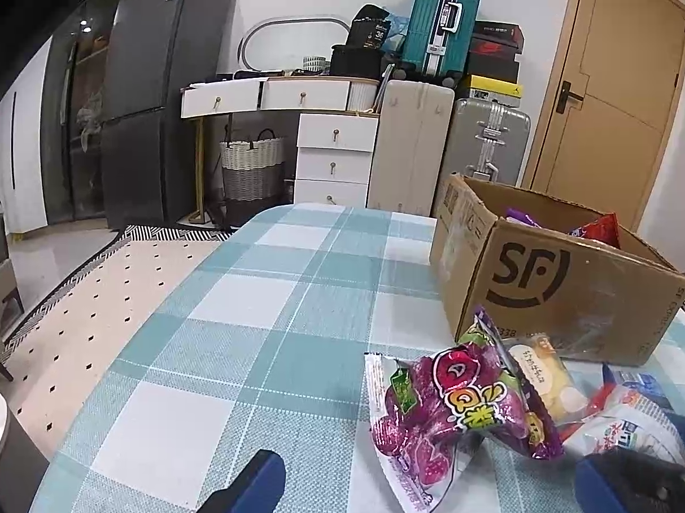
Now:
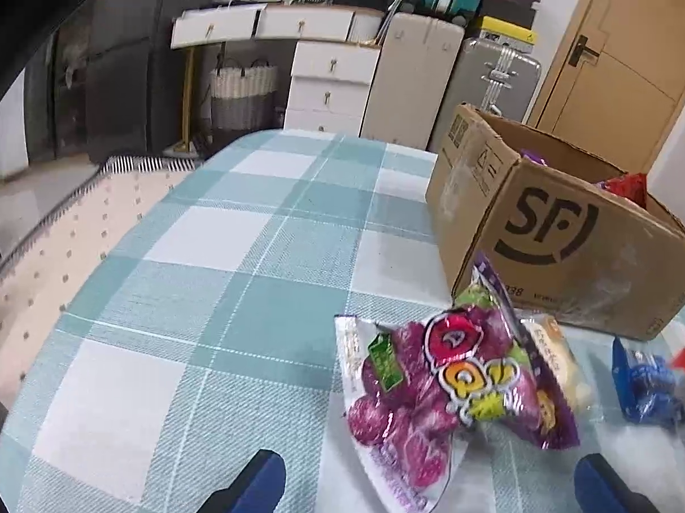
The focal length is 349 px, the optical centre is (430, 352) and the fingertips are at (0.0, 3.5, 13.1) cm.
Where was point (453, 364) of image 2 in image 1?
[457, 390]
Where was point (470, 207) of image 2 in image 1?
[463, 265]
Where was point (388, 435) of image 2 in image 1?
[404, 447]
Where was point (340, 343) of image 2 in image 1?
[368, 375]
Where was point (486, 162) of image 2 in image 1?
[473, 225]
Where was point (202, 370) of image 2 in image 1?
[249, 406]
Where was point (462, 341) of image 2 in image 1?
[464, 372]
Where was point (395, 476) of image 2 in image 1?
[408, 478]
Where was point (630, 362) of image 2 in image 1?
[618, 382]
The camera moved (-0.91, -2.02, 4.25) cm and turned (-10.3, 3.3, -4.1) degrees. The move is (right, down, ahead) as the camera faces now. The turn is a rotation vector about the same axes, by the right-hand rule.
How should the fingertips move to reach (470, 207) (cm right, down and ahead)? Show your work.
Same point in image 1: (463, 265)
Lens distortion: small
Corrected for the turn = (463, 265) rotated by (10.3, -3.3, 4.1) degrees = (453, 197)
Disparity in x = 453 - 470 = -17 px
Pixels from centre = 453 - 430 = 23 px
Depth = (focal length * move right - pixels from centre * move ahead) / disparity = (349 * (-0.91) - 23 * 4.25) / (-17) = (-317.59 - 97.75) / (-17) = -415.34 / (-17) = 24.4 cm
Right of the camera ≈ 3.0 cm
Down from the camera ≈ -10.9 cm
From the fingertips = (right, down, depth) - fingertips = (3.0, -10.9, 24.4) - (0.0, 3.5, 13.1) = (3.0, -14.4, 11.3) cm
Would closing now pinch that exact spot? no
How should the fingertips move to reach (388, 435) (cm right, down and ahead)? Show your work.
Same point in image 1: (404, 447)
Lens distortion: small
Corrected for the turn = (404, 447) rotated by (10.3, -3.3, 4.1) degrees = (380, 380)
Disparity in y = 380 - 435 = -55 px
Pixels from centre = 380 - 352 = 28 px
Depth = (focal length * move down - pixels from centre * move ahead) / disparity = (349 * (-2.02) - 28 * 4.25) / (-55) = (-704.98 - 119) / (-55) = -823.98 / (-55) = 15.0 cm
Right of the camera ≈ -1.9 cm
Down from the camera ≈ 3.7 cm
From the fingertips = (right, down, depth) - fingertips = (-1.9, 3.7, 15.0) - (0.0, 3.5, 13.1) = (-1.9, 0.2, 1.9) cm
Would closing now pinch that exact spot? no
